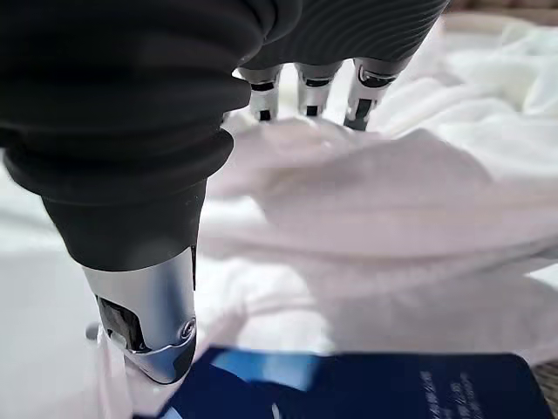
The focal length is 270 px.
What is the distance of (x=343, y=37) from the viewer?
87 mm

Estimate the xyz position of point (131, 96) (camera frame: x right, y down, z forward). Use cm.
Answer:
(-2.1, -2.0, 4.4)

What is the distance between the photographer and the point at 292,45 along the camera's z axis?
9.0 cm

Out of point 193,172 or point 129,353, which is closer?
point 193,172

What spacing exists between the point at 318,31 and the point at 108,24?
0.07 meters

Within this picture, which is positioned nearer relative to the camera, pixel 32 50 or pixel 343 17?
pixel 32 50

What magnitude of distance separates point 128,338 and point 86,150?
0.174ft

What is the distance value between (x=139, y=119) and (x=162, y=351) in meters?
0.07

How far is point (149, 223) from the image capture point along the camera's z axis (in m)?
0.06

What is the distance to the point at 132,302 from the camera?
71 millimetres

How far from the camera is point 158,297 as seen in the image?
7.2cm

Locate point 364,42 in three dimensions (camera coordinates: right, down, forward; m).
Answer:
(0.032, -0.059, 0.089)

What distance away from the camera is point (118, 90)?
0.141 ft

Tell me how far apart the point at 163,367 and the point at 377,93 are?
0.491ft

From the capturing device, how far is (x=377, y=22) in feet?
0.27

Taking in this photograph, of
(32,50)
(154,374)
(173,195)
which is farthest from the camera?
(154,374)

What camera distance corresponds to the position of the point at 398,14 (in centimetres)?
8.0
